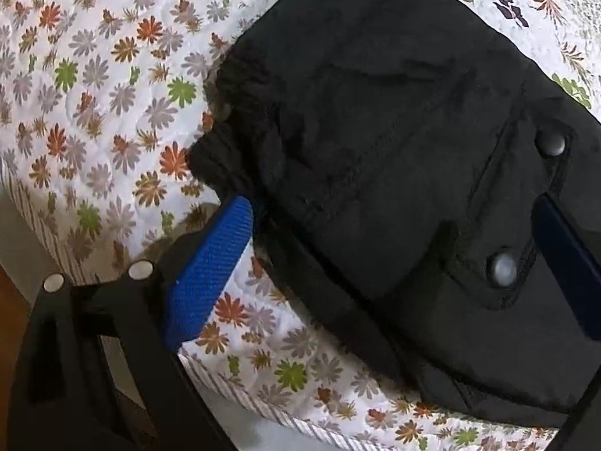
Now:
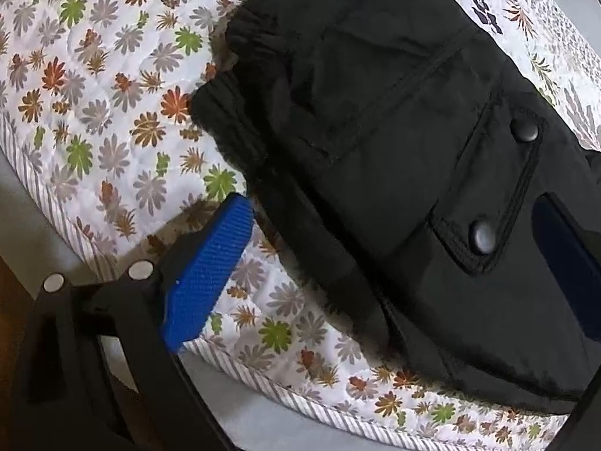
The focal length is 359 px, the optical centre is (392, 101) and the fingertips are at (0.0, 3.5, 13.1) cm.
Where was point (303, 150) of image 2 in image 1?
[299, 206]
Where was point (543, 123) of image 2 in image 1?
[570, 133]
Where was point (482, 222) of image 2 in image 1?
[502, 254]
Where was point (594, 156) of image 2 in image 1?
out of view
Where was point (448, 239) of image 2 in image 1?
[463, 278]
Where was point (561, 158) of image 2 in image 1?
[592, 166]
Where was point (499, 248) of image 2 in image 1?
[521, 278]
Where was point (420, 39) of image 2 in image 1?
[428, 60]
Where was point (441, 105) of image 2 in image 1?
[454, 132]
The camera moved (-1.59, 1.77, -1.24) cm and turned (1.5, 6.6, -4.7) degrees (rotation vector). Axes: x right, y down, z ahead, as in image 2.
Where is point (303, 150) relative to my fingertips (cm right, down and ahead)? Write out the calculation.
Same point in image 1: (299, 206)
Lens distortion: small
With the camera's turn undone = (299, 206) rotated by (-1.5, -6.6, 4.7) degrees = (243, 211)
Disparity in y = 211 - 150 = 61 px
Pixels from centre = 211 - 101 = 110 px
Depth = (focal length * move down - pixels from centre * move ahead) / disparity = (359 * 1.77 - 110 * (-1.24)) / 61 = (635.43 - (-136.4)) / 61 = 771.83 / 61 = 12.7 cm
Right of the camera = (x - centre x) * depth / focal length = (303 - 392) * 12.7 / 359 = -3.1 cm
Down from the camera = (y - centre y) * depth / focal length = (150 - 101) * 12.7 / 359 = 1.7 cm
Offset = (right, down, depth) - fingertips = (-3.1, 1.7, 12.7) - (0.0, 3.5, 13.1) = (-3.1, -1.8, -0.4) cm
Between the fingers? maybe
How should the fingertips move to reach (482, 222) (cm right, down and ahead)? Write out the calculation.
Same point in image 1: (502, 254)
Lens distortion: too large to triangulate
Depth ≈ 15.7 cm
Right of the camera ≈ 4.2 cm
Down from the camera ≈ 5.6 cm
Offset = (right, down, depth) - fingertips = (4.2, 5.6, 15.7) - (0.0, 3.5, 13.1) = (4.2, 2.1, 2.6) cm
Between the fingers? no
